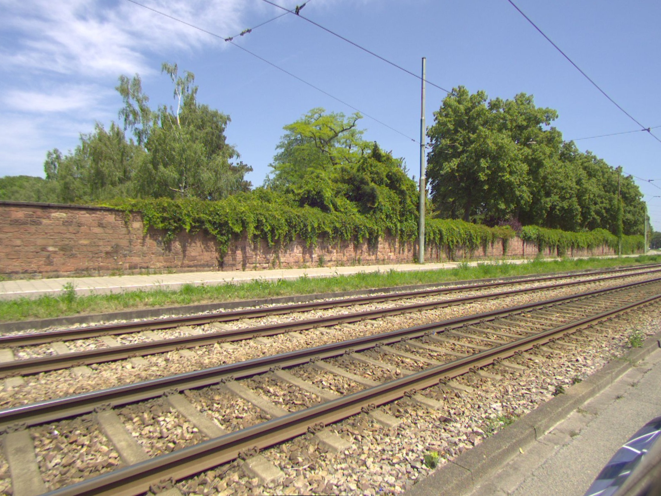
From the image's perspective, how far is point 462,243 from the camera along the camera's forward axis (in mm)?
28800

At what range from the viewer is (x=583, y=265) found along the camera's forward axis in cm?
2537

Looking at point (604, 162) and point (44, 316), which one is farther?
point (604, 162)

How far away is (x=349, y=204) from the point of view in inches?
821

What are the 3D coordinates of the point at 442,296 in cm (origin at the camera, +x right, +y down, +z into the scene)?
(326, 137, 1227)

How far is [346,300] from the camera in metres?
10.2

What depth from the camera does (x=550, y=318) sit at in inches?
362

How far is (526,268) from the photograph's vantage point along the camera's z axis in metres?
20.6

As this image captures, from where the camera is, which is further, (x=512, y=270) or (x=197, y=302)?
(x=512, y=270)

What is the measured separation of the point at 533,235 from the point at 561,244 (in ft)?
30.4

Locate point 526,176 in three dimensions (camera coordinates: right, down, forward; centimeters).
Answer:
(1724, -606, 3731)

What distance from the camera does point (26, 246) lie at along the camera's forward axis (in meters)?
11.0

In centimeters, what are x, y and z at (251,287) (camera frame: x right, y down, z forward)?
(-200, 95, 1021)

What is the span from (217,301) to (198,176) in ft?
73.5

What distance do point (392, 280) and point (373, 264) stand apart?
8.56 m

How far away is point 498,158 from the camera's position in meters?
36.1

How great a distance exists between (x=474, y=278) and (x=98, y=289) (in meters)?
12.8

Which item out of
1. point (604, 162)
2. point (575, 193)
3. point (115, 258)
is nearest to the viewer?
point (115, 258)

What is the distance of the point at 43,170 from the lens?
2812 inches

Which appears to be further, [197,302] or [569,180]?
[569,180]

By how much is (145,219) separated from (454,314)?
9903 mm

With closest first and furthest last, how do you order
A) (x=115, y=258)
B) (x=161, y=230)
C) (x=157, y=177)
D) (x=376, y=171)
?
(x=115, y=258), (x=161, y=230), (x=376, y=171), (x=157, y=177)

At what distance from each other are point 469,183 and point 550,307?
29.1m
